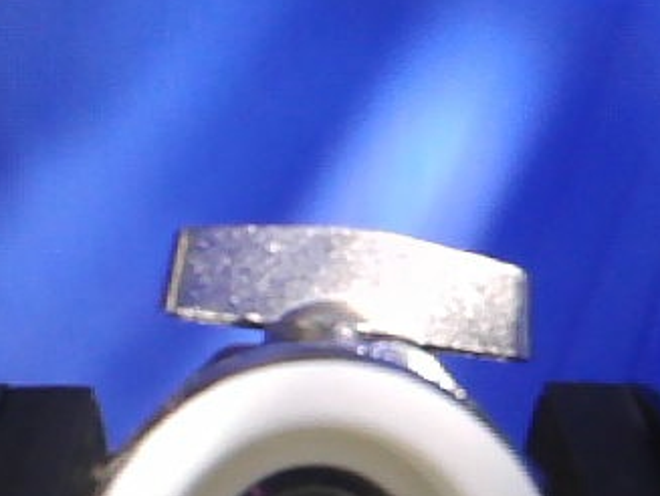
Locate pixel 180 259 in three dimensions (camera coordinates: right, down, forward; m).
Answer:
(-0.019, 0.001, 0.125)

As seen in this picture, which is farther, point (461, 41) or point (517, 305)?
point (461, 41)

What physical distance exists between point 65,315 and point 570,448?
0.805 ft

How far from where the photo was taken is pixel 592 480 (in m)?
0.09

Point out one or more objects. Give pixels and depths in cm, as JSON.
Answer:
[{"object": "flat silver handle", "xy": [352, 291], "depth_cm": 11.9}]

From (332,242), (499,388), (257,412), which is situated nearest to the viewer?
(257,412)

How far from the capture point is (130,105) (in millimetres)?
369

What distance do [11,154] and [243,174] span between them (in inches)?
3.22

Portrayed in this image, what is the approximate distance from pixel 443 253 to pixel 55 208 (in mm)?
240

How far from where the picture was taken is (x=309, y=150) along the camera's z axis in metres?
0.37

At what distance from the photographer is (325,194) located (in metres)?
0.36

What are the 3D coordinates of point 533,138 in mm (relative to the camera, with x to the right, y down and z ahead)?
(79, -43, 385)

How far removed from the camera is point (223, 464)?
91 mm

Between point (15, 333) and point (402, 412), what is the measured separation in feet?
0.80

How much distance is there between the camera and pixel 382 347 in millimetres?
102

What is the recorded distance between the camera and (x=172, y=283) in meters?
0.12

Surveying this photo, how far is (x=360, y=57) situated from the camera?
0.40m

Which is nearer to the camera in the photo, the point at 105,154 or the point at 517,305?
the point at 517,305
